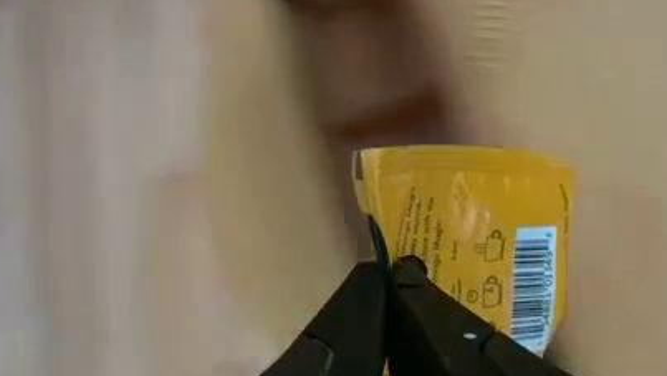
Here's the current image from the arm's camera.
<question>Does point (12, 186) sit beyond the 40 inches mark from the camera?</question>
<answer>No</answer>
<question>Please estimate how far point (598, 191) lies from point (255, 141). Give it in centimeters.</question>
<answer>20.8 centimeters</answer>
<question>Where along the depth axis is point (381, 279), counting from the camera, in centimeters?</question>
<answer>9.7 centimeters</answer>
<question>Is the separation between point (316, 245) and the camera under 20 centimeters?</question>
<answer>No</answer>
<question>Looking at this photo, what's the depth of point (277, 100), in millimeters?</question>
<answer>354 millimeters</answer>
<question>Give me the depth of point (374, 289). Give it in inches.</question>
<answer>3.6 inches</answer>
